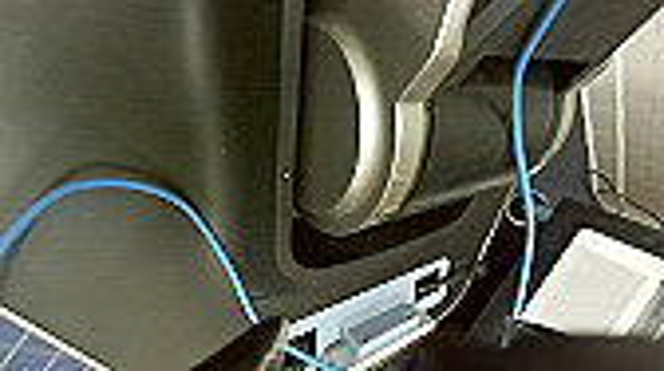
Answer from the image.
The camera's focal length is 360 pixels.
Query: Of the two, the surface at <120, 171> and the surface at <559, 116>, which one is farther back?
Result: The surface at <559, 116> is further.
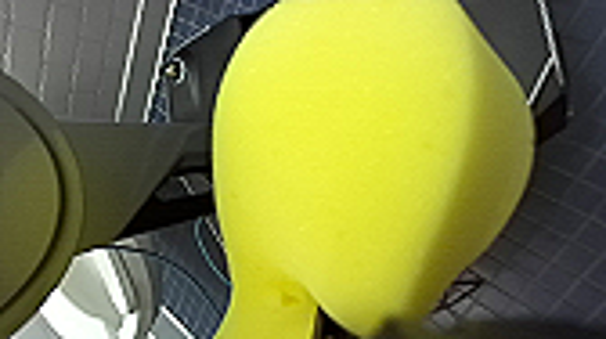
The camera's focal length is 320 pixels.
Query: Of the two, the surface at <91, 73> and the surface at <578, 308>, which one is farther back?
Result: The surface at <91, 73> is further.
